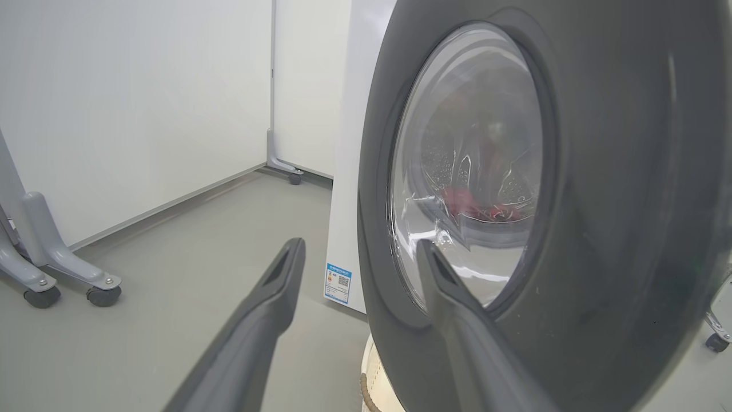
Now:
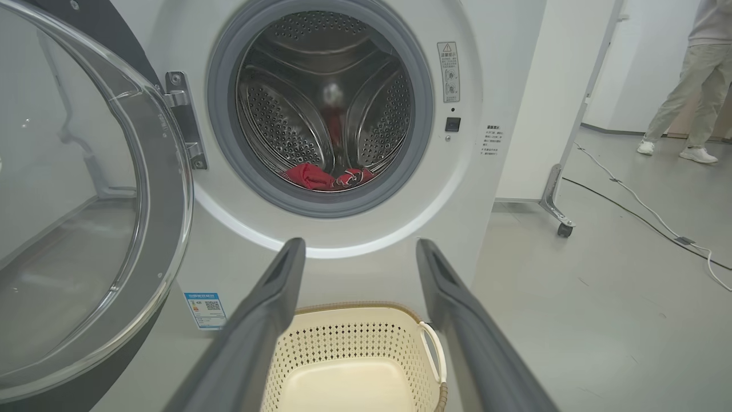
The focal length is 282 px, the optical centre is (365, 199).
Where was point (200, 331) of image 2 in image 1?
[323, 298]
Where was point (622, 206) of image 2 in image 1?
out of view
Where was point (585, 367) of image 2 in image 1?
out of view
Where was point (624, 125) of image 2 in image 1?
out of view
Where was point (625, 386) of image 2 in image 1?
out of view
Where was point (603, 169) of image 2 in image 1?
out of view
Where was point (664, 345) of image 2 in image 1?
out of view
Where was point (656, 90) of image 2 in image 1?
out of view
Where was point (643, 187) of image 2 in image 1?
out of view
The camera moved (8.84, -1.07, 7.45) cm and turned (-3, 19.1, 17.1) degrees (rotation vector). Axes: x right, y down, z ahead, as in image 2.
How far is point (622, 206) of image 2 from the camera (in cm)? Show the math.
Same point in image 1: out of view, so can't triangulate
Estimated depth: about 127.6 cm
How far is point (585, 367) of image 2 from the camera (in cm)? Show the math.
Same point in image 1: out of view, so can't triangulate
Estimated depth: about 55.6 cm
